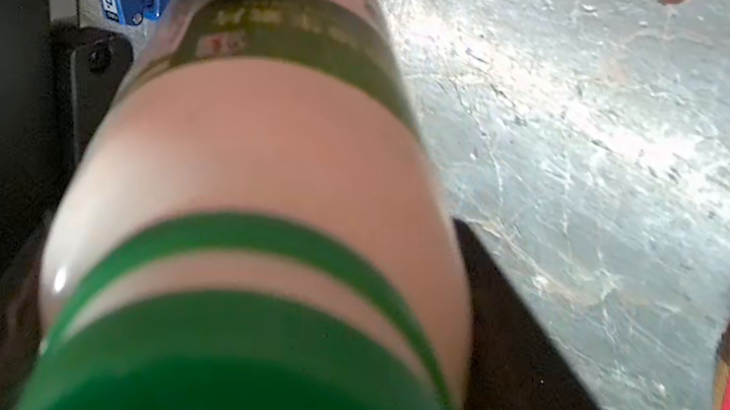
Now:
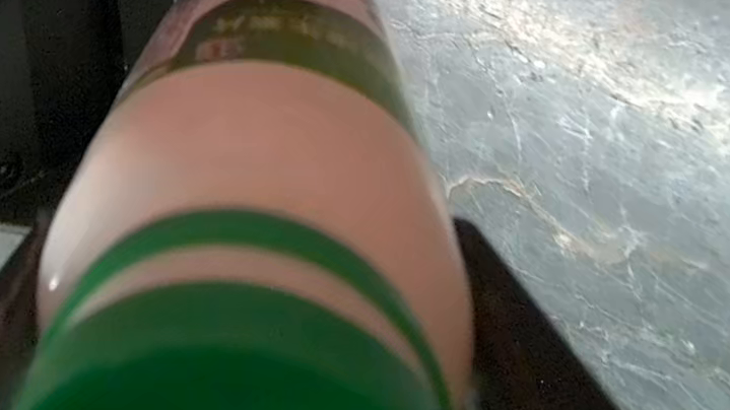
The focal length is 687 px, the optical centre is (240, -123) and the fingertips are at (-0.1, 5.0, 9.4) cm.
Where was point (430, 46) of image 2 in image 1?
[416, 86]
